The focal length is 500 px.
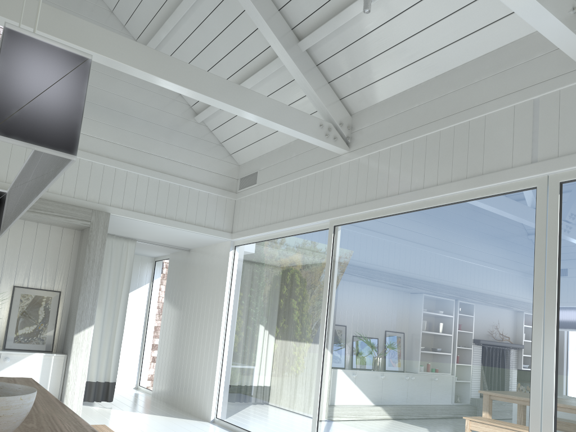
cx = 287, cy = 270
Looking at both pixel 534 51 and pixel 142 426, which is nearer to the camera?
pixel 534 51

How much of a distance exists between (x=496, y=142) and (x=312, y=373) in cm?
274

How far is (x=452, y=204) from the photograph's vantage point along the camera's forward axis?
12.7 feet

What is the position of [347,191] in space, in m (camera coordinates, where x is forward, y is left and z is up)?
(4.89, -0.59, 0.78)

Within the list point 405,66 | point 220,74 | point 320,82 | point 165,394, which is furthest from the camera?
point 165,394

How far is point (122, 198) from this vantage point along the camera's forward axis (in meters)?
5.92

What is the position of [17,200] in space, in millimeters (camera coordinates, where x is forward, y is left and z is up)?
(2275, 1240, 321)

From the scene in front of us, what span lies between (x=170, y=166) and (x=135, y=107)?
80cm

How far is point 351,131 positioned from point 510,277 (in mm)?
2313

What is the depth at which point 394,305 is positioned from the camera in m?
4.20

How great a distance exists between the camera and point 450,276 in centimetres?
378

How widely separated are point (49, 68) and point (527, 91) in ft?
10.7

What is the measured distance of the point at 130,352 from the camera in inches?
352

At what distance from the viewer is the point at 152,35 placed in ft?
19.2

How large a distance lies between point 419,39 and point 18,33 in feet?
11.6

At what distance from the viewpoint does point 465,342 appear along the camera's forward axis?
11.8ft

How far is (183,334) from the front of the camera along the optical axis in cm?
755

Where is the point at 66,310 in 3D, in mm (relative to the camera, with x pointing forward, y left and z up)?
(5824, 2600, -467)

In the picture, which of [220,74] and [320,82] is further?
[220,74]

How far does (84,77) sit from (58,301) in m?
5.06

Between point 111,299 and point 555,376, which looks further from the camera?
point 111,299

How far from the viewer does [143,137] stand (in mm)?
6100

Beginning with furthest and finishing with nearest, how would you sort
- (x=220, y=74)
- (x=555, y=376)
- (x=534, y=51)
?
(x=220, y=74) → (x=534, y=51) → (x=555, y=376)
